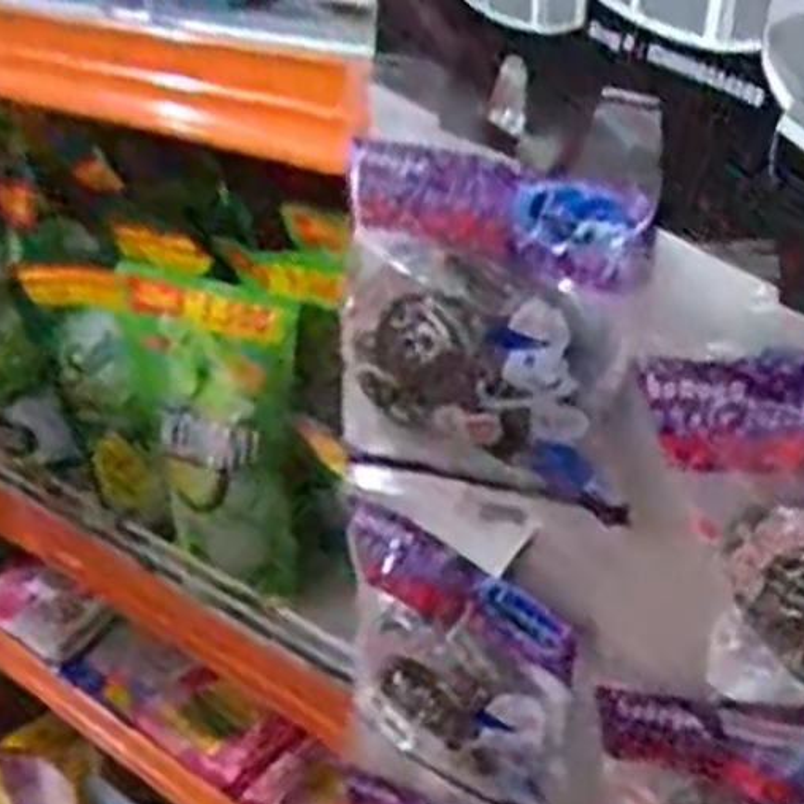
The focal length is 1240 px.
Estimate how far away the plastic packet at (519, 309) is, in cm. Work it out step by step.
Edge pixels: (500, 157), (500, 490)
Physical size ≈ 8.3 cm
Size in the image = 490 - 157 = 333 px
Depth = focal length * physical size / size in the image = 1240 * 8.3 / 333 = 30.9 cm
